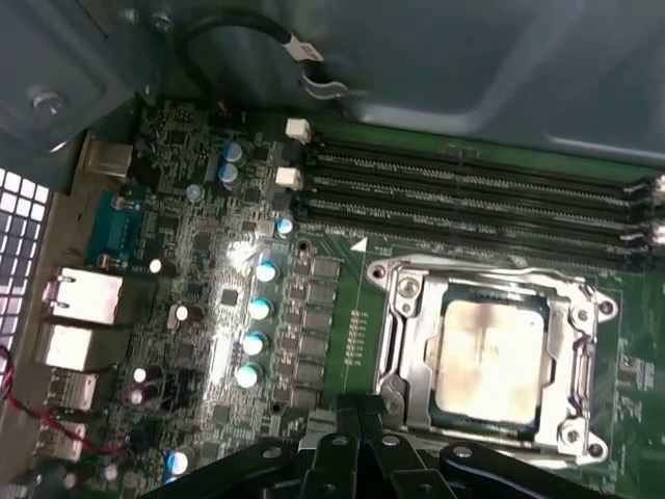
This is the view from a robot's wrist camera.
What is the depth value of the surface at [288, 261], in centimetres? 17.4
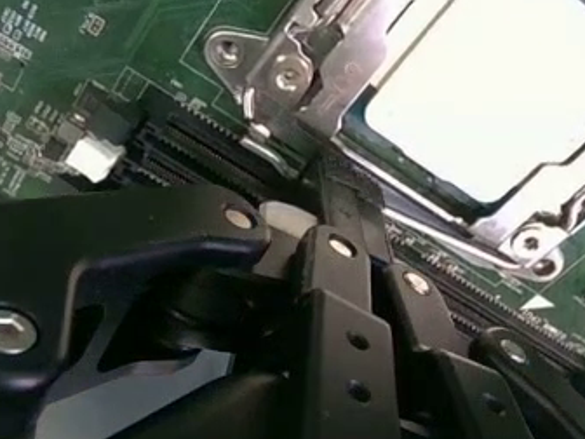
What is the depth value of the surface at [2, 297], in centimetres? 7.6
